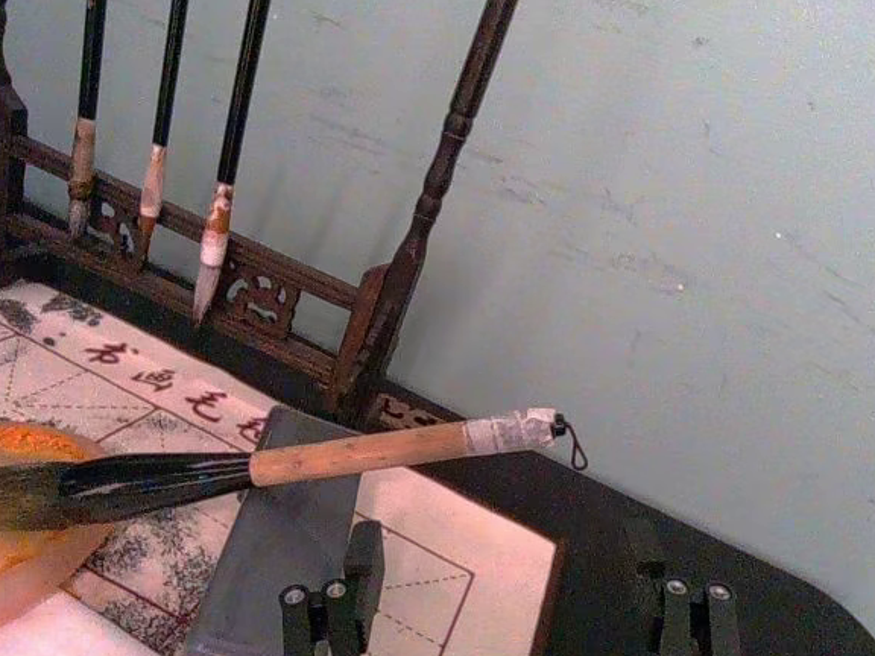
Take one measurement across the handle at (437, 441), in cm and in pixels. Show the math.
Actual size ≈ 11.2 cm
Edges: (249, 469), (554, 425)
Size in pixels = √((554 - 249)² + (469 - 425)²) = 308 px
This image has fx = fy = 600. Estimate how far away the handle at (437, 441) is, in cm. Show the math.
Depth = focal length × actual size / size in pixels = 600 × 11.2 / 308 = 21.8 cm
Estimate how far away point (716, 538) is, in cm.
43.6
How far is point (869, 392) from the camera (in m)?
0.37
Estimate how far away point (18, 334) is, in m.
0.35
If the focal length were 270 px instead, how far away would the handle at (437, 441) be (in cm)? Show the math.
Depth = focal length × actual size / size in pixels = 270 × 11.2 / 308 = 9.8 cm
